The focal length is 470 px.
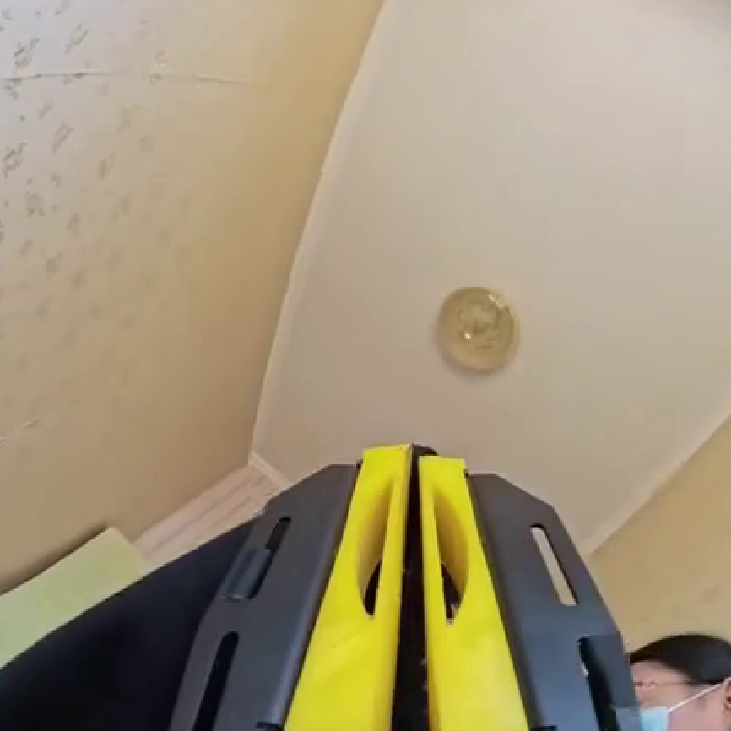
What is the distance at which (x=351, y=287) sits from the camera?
2.45 meters

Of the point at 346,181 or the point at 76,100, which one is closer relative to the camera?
the point at 76,100

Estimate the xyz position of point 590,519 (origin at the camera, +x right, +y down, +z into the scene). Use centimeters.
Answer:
(114.0, 75.1, 214.8)

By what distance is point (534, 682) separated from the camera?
0.192 ft

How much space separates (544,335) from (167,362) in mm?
1727

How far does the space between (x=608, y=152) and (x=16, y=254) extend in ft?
6.82

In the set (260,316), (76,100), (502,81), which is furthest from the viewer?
(260,316)

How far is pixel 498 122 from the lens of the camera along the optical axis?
177.9 centimetres

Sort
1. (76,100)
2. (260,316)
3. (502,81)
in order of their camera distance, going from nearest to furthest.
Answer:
1. (76,100)
2. (502,81)
3. (260,316)

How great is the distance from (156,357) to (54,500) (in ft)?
2.69

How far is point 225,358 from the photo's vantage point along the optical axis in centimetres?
255.6

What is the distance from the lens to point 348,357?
2627mm

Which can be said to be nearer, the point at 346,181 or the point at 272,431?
the point at 346,181

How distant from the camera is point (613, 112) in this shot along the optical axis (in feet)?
5.02

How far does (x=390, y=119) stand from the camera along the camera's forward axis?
2.02m

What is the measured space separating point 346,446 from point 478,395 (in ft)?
3.17

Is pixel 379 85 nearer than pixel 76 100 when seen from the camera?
No

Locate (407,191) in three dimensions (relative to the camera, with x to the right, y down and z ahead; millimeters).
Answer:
(175, -790, 2108)

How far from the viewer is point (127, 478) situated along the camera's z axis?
2301 millimetres

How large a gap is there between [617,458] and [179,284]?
211.4cm

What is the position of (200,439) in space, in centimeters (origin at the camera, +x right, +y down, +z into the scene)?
(-98.5, 40.8, 272.3)

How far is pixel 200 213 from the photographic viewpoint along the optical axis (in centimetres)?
189.4

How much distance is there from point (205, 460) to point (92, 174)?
190.4 cm
